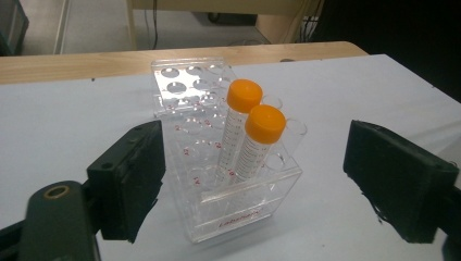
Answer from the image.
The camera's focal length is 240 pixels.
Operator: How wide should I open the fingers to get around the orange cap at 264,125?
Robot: 20 mm.
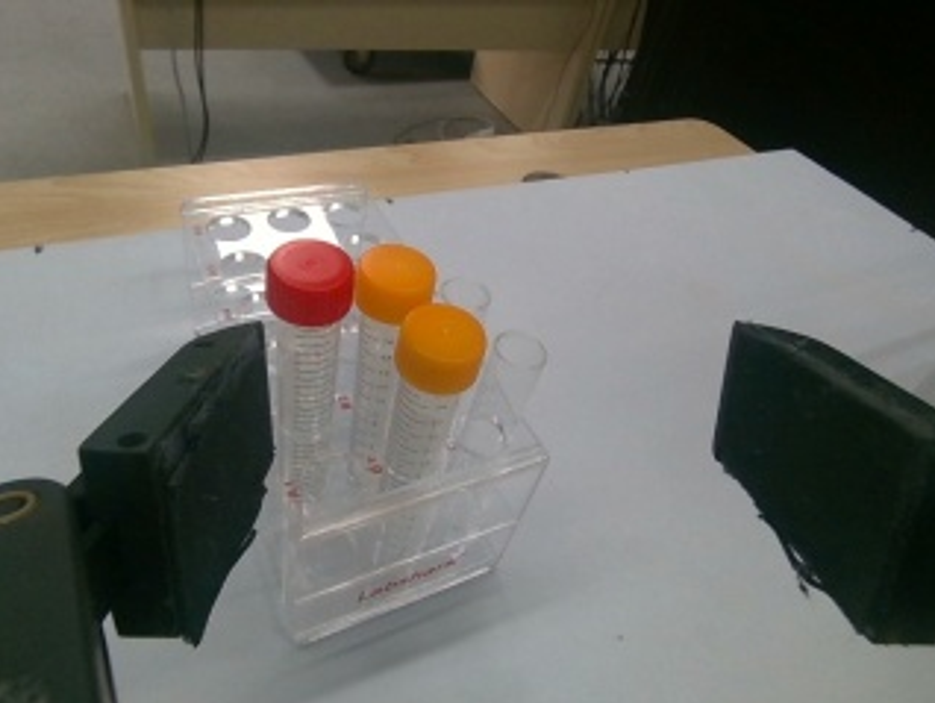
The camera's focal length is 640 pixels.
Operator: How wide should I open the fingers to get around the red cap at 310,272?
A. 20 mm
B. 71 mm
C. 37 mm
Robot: A. 20 mm
